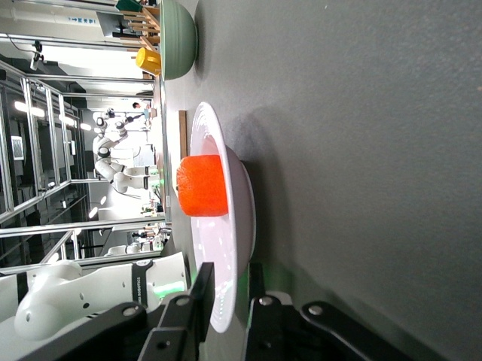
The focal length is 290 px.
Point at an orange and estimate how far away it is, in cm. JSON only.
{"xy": [202, 185], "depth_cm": 25.9}
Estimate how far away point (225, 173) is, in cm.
19.1
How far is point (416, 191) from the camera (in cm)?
9.7
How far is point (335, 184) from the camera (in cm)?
14.1
